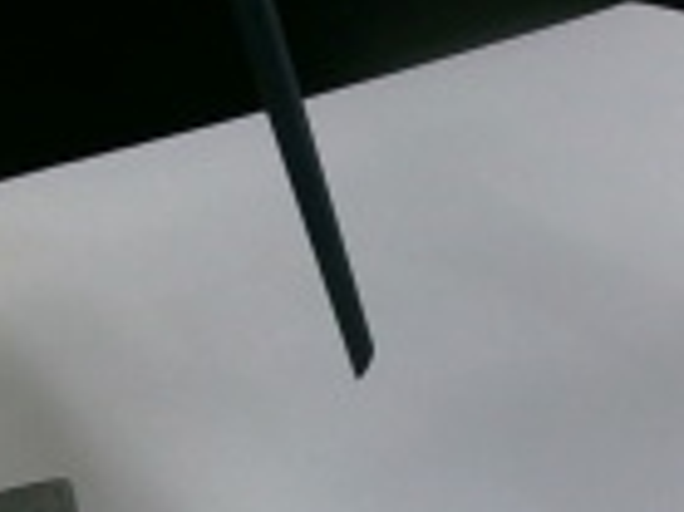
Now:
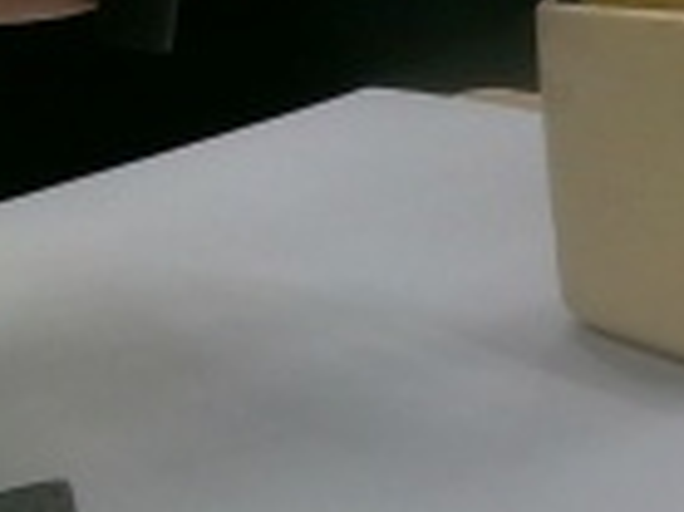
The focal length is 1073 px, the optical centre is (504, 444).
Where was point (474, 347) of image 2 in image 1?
out of view
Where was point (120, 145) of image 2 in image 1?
[366, 41]
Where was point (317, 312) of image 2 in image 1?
[559, 289]
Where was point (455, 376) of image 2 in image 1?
out of view
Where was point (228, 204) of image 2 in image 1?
[473, 139]
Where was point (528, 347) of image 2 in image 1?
out of view
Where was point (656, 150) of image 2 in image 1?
out of view
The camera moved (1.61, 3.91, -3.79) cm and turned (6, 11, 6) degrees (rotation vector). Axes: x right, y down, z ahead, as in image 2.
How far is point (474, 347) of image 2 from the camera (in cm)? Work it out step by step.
Match in image 1: out of view, so can't triangulate
Depth by eye: about 37.9 cm
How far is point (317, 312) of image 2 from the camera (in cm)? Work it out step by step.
Match in image 1: (559, 289)
Lens distortion: small
Corrected for the turn = (559, 289) rotated by (-6, -11, -6) degrees = (342, 408)
Shift in y = 408 - 312 = 96 px
Pixels from centre = 408 - 444 = -36 px
Depth = (focal length * move down - pixels from centre * move ahead) / shift = (1073 * 3.91 - (-36) * (-3.79)) / 96 = (4195.43 - 136.44) / 96 = 4058.99 / 96 = 42.3 cm
